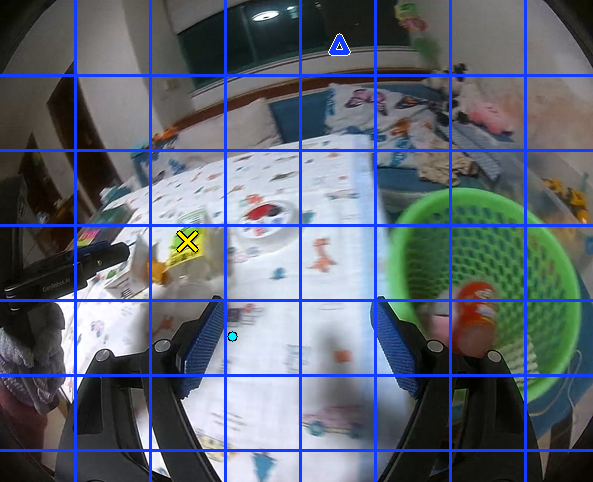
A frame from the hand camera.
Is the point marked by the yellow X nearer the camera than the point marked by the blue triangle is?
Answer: yes
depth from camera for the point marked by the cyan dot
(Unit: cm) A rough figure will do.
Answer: 20
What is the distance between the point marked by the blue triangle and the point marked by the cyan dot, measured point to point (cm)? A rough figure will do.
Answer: 214
